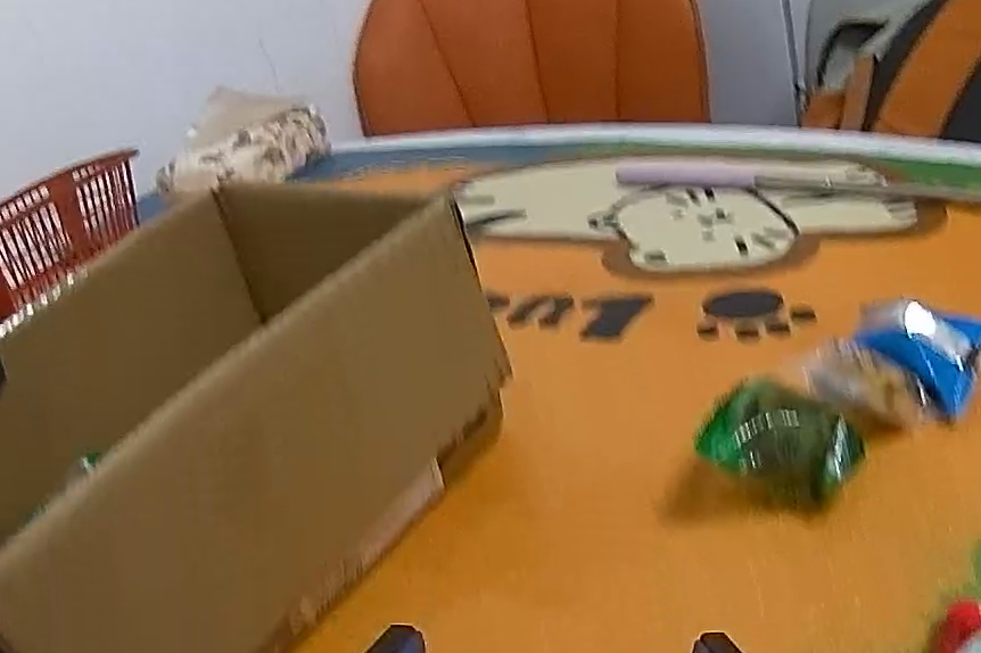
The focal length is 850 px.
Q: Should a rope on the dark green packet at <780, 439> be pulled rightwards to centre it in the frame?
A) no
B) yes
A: A
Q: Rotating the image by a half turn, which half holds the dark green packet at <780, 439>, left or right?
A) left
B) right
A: A
